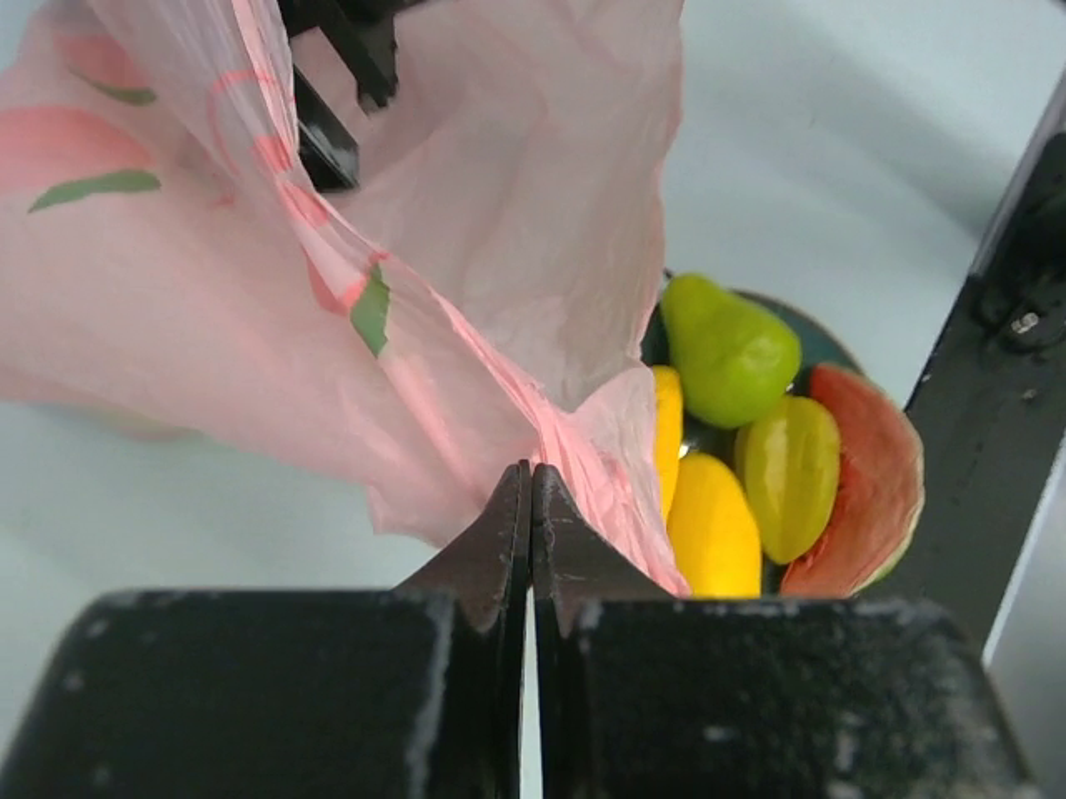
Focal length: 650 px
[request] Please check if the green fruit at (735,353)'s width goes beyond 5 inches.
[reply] Nope.
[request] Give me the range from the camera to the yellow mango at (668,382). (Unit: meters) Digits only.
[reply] 0.358
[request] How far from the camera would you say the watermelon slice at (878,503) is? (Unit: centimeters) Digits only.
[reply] 36.5
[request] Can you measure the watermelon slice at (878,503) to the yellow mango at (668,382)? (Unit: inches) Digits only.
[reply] 5.4
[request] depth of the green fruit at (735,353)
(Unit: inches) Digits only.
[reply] 13.8
